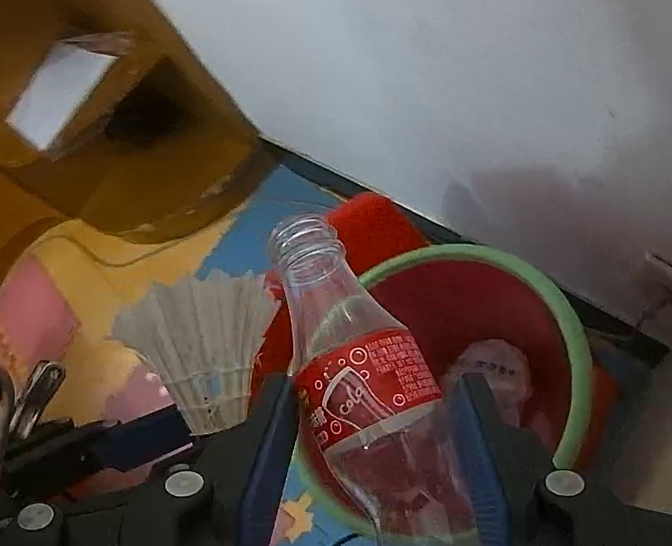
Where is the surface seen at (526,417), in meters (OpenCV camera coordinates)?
(0.208, 0.162, 0.523)

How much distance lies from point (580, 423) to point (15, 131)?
3.679 ft

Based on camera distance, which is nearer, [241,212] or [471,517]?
[471,517]

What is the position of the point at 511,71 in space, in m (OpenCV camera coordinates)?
(0.140, -0.163, 0.373)

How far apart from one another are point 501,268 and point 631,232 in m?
0.185

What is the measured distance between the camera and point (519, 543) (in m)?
0.067

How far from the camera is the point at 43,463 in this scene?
0.539ft

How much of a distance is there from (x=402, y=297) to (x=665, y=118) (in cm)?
28.3

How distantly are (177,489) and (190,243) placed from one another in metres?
1.170

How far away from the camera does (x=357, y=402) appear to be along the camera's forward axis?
0.352 feet

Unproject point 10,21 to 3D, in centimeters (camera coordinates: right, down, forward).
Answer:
(-70.1, -51.5, 82.0)

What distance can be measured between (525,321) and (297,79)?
0.444 m

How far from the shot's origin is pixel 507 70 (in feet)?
1.239

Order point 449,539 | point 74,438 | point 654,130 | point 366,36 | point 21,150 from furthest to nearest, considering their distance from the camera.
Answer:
1. point 21,150
2. point 366,36
3. point 654,130
4. point 74,438
5. point 449,539

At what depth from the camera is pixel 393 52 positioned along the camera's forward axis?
1.518 feet

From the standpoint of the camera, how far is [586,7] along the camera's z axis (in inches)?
10.26

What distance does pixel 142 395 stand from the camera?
1102 millimetres

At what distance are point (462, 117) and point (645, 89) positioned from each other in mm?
223

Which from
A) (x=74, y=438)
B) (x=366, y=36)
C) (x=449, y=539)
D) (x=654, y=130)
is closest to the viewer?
(x=449, y=539)

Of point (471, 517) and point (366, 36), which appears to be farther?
point (366, 36)

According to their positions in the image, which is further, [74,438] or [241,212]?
[241,212]

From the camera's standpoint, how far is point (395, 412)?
0.347ft

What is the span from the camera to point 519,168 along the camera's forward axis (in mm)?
506
